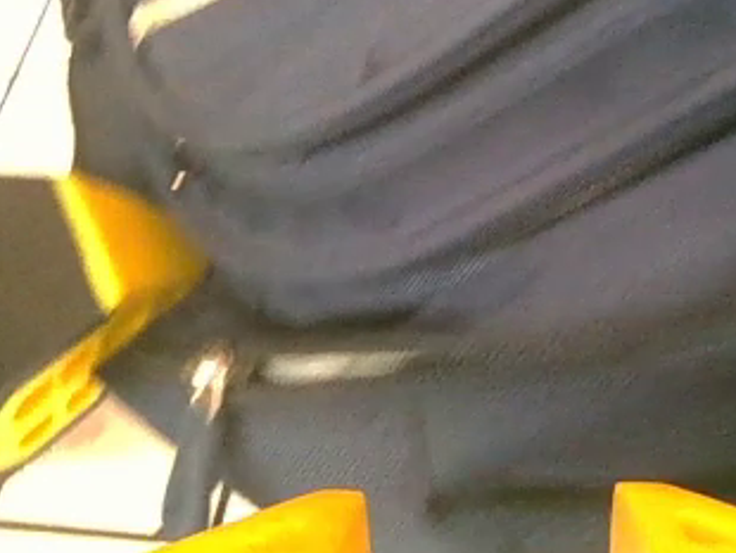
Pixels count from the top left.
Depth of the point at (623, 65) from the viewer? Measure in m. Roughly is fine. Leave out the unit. 0.16
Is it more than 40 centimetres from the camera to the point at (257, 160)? no
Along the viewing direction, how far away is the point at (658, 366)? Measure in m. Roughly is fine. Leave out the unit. 0.16
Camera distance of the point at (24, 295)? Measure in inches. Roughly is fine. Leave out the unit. 8
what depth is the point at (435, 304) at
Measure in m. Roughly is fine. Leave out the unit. 0.18
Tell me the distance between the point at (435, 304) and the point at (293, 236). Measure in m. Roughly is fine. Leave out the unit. 0.03
